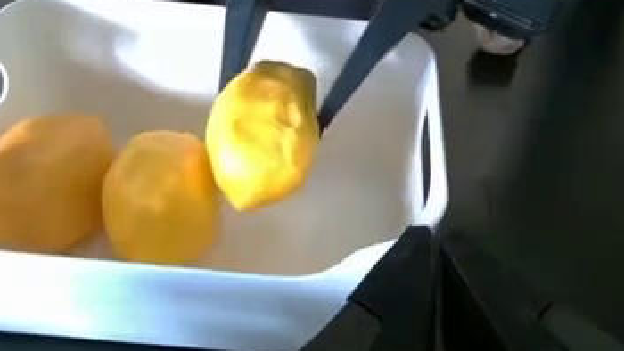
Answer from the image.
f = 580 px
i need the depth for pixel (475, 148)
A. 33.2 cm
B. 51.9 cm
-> A
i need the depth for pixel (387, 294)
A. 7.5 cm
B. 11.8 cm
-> A
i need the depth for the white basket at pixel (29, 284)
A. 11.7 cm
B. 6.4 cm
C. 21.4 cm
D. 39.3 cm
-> C
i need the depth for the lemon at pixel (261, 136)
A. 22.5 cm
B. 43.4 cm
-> A
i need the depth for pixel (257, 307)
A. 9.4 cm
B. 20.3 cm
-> B
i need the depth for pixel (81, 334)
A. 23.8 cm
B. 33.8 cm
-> A
